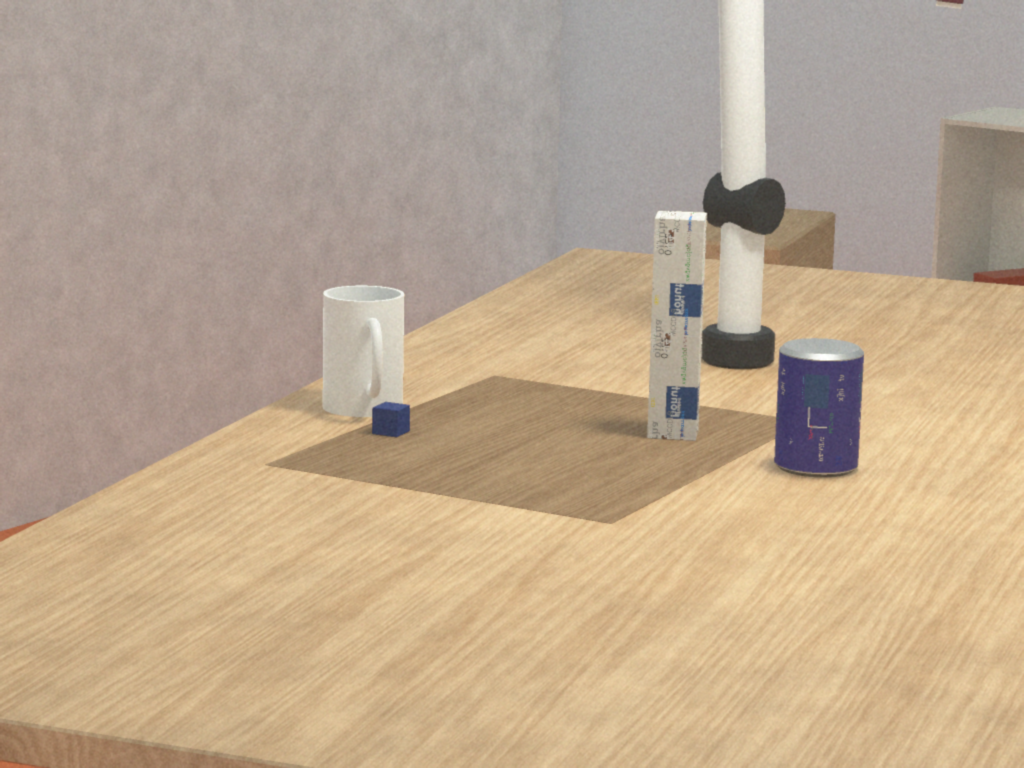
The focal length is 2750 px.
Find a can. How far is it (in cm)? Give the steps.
Position in the image: (818, 407)
Edges: (815, 476), (822, 338)
Span in pixels = sqrt((822 - 815)**2 + (476 - 338)**2) = 138 px
Real span ~ 12.2 cm
Distance = focal length * real span / span in pixels = 2750 * 12.2 / 138 = 243.1 cm
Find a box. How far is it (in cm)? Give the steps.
Position in the image: (676, 325)
Edges: (672, 439), (680, 212)
Span in pixels = sqrt((680 - 672)**2 + (439 - 212)**2) = 227 px
Real span ~ 21.0 cm
Distance = focal length * real span / span in pixels = 2750 * 21.0 / 227 = 254.4 cm
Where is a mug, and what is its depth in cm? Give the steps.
Position in the image: (362, 349)
Edges: (323, 351), (403, 351)
Span in pixels = 403 - 323 = 80 px
Real span ~ 7.5 cm
Distance = focal length * real span / span in pixels = 2750 * 7.5 / 80 = 257.8 cm
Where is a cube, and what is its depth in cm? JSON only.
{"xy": [391, 419], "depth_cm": 249.4}
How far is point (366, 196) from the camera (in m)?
6.020
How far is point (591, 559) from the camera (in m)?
2.141
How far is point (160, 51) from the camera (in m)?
5.411
